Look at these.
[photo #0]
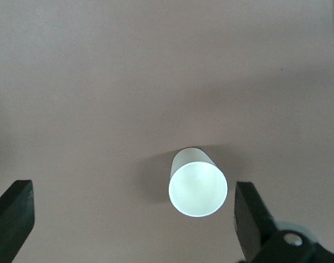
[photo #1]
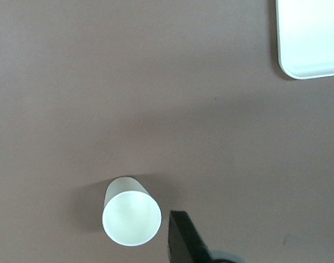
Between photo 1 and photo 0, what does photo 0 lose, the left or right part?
right

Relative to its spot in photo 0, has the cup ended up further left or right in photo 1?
left

